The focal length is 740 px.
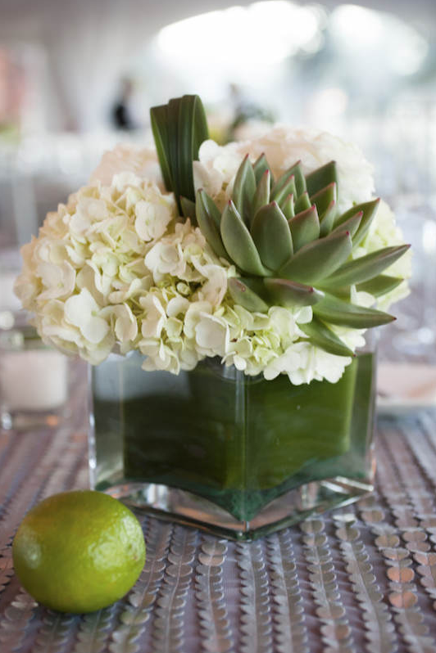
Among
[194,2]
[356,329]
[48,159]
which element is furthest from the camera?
[194,2]

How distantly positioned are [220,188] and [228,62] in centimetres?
853

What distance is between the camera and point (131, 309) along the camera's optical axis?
50cm

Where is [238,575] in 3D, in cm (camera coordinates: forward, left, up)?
(49, -1, -16)

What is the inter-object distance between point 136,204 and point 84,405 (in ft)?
1.45

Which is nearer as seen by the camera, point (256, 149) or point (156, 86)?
point (256, 149)

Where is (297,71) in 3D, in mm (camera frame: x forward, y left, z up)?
(8373, -906, 2896)

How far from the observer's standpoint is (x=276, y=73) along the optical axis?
8.48 m

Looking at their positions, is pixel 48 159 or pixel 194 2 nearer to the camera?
pixel 48 159

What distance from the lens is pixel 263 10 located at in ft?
26.4

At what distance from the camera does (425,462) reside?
0.70 meters

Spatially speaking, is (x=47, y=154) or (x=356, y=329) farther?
(x=47, y=154)

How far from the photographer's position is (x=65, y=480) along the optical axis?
68 cm

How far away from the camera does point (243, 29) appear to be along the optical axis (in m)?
8.28

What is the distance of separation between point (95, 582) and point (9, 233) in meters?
2.51

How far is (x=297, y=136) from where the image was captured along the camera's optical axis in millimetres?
543

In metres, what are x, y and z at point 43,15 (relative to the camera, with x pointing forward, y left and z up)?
(7.89, 1.87, 3.33)

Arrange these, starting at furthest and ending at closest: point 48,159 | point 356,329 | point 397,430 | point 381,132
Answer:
point 48,159, point 381,132, point 397,430, point 356,329

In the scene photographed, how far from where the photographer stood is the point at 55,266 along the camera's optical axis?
19.6 inches

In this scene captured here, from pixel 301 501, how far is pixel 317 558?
0.22 ft

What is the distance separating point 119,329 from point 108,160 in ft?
0.52

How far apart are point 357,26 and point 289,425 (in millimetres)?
8186

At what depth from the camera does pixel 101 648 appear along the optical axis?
409 mm
